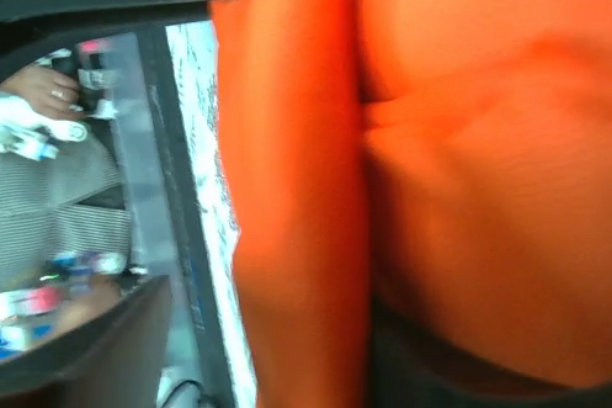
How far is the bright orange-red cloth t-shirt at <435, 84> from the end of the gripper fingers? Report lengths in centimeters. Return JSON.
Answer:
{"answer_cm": 8.1}
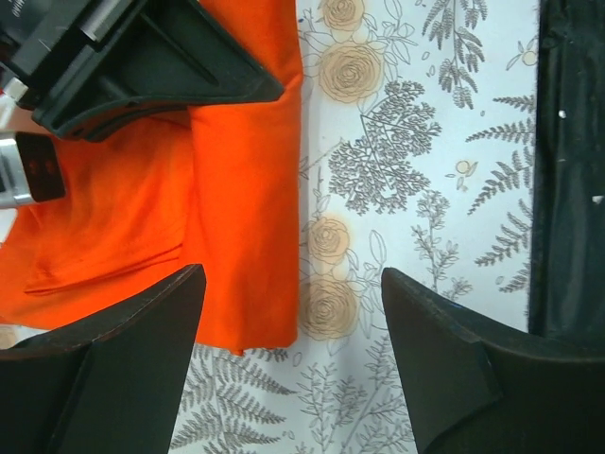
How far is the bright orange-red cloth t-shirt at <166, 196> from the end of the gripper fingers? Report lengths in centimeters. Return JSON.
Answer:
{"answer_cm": 12.4}
